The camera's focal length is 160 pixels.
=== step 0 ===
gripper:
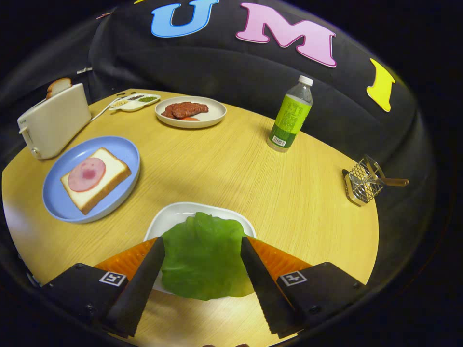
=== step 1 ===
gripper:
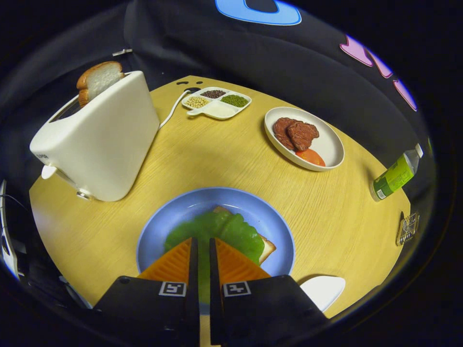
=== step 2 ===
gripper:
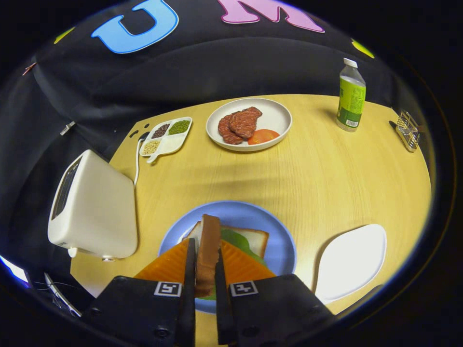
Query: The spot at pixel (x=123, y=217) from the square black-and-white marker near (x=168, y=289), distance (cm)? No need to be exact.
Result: Just about 25 cm.
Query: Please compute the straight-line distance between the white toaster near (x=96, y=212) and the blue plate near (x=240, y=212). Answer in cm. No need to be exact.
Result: Roughly 23 cm.
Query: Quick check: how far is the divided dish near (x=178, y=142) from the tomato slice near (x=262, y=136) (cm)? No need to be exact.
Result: My estimate is 21 cm.
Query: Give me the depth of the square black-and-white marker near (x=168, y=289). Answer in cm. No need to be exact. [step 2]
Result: Looks like 5 cm.
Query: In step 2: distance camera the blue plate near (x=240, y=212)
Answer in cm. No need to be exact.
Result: It's roughly 23 cm from the lens.
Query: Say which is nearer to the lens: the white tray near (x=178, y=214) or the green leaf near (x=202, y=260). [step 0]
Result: That would be the green leaf.
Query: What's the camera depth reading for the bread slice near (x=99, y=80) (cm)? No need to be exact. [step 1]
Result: Close to 11 cm.
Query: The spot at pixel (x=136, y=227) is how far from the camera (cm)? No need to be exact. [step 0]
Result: Depth: 17 cm.
